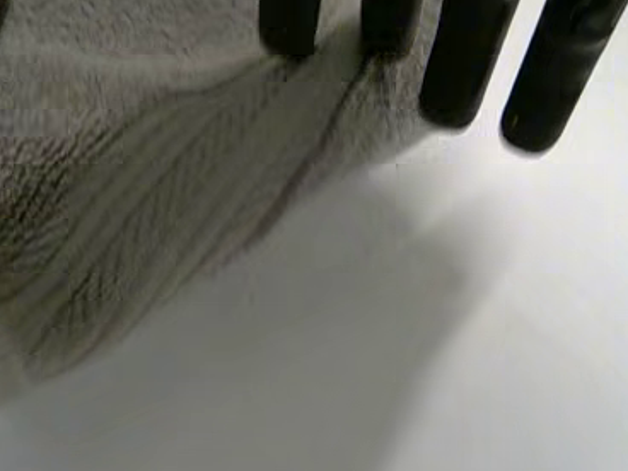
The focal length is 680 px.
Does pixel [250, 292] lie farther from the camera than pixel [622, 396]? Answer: no
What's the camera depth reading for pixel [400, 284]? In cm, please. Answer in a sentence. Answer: Pixel [400, 284] has a depth from the camera of 18 cm.
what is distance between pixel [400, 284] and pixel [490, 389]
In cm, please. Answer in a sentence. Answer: Measured in 3D, the distance from pixel [400, 284] to pixel [490, 389] is 3 cm.
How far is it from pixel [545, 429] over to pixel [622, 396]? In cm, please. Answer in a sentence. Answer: The distance of pixel [545, 429] from pixel [622, 396] is about 3 cm.
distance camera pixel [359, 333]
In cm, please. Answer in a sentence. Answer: Pixel [359, 333] sits 16 cm from the camera.
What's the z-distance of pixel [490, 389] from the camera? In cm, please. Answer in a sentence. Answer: Pixel [490, 389] sits 17 cm from the camera.
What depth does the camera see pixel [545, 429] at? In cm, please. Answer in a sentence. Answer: The distance between the lens and pixel [545, 429] is 17 cm.
